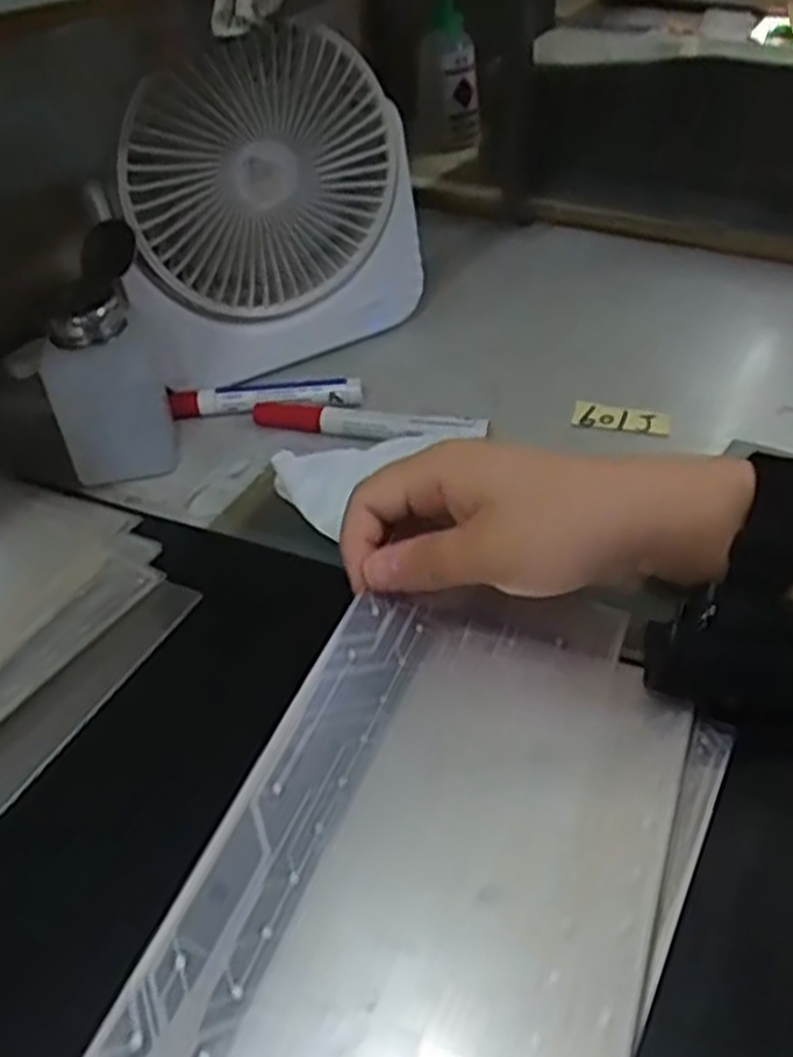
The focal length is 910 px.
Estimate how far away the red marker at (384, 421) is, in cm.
52.6
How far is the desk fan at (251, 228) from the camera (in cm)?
53.4
